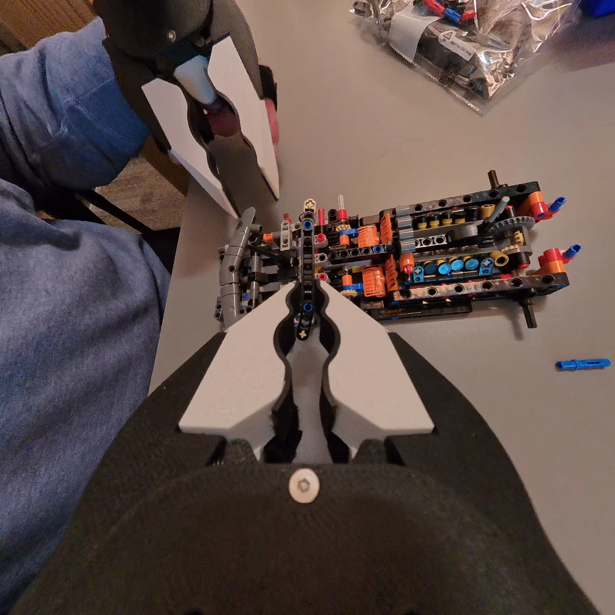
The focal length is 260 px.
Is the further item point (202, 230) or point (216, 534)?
point (202, 230)

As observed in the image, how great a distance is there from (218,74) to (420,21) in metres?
0.205

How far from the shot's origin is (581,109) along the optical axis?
0.664 feet

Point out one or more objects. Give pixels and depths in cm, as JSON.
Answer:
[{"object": "pale grey tabletop", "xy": [522, 410], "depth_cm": 16.2}]

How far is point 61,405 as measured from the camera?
7.46 inches

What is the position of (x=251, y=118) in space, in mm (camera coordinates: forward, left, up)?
(185, 40, 136)

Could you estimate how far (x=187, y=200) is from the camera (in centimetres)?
30.0

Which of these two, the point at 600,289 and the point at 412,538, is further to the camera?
the point at 600,289

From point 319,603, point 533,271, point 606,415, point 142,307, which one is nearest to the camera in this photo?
point 319,603

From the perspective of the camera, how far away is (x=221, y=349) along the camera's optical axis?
8.6 cm

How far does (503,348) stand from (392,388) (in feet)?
0.484

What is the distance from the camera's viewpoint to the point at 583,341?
16.3cm

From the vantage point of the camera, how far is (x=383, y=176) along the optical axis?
0.236 m

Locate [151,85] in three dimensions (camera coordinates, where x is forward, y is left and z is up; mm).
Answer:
(178, 107, 153)

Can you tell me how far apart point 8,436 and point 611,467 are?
0.360 meters

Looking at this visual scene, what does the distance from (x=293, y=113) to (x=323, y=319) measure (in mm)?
292

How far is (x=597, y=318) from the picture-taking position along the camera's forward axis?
16.4 centimetres

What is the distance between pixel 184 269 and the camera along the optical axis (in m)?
0.272
